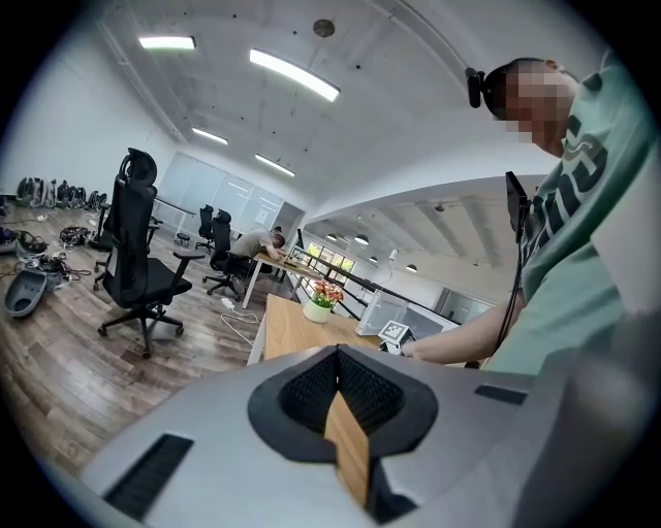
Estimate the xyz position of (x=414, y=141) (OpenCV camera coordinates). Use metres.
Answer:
(1.208, -1.877, 1.786)

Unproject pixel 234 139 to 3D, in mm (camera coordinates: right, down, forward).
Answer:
(-3247, -4252, 3784)

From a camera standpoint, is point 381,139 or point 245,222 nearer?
point 381,139

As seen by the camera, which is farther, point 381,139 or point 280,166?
point 280,166

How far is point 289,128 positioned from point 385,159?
108.43 inches

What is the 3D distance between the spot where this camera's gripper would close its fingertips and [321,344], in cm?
46.7

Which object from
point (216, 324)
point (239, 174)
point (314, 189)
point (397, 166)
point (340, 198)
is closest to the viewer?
point (216, 324)

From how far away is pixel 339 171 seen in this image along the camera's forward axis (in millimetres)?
4342

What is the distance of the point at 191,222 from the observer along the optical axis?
3791 mm

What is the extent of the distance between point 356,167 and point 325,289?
377.6 centimetres

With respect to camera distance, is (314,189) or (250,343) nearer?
(250,343)

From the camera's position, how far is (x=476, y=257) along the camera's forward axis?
181.43 inches

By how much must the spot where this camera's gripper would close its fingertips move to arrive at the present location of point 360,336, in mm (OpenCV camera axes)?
(132, 296, 635)

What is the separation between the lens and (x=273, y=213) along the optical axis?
16.715 ft

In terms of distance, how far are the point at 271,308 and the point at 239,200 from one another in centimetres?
538.8

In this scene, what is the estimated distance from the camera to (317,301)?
70.3 cm

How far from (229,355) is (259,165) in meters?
5.681

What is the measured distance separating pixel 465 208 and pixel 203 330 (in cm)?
502.2

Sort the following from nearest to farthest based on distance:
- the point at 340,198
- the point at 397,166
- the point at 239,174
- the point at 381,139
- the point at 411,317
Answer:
the point at 411,317, the point at 397,166, the point at 381,139, the point at 340,198, the point at 239,174

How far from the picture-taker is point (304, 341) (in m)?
0.491

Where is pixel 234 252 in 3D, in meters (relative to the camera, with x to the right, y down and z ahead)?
(-1.297, -0.207, 1.861)

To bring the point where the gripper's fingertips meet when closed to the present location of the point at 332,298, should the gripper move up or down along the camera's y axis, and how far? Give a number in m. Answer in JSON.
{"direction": "down", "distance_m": 0.079}

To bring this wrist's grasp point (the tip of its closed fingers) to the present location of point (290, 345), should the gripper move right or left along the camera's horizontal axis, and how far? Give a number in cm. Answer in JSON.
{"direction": "left", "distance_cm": 13.6}

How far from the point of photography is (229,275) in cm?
205.6

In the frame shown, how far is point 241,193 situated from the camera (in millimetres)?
4483

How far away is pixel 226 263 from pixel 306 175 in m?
4.672

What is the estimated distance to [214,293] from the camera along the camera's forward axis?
1850 mm
